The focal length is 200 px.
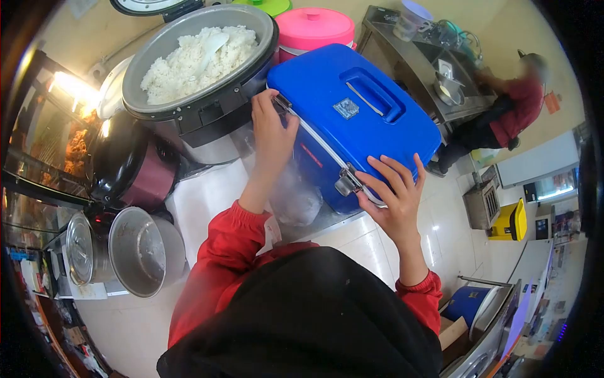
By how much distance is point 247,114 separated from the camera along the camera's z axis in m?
0.308

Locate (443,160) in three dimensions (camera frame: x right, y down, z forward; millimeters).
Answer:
(1339, -251, 1410)

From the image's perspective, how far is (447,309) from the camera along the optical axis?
98.0 centimetres

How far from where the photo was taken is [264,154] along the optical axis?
28.4 cm

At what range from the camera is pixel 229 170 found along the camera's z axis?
54.3 centimetres

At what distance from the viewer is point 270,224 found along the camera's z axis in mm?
504

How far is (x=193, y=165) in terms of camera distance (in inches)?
22.33

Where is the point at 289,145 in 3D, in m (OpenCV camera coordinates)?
(-0.012, -0.063, 0.289)

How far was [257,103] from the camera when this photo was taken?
0.276 metres

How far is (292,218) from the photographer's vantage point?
482 mm

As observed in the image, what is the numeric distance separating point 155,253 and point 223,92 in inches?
19.46

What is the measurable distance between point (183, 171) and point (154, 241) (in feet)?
0.788

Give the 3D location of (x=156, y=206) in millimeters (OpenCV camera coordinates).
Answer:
(-405, 53, 448)

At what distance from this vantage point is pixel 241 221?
296 mm
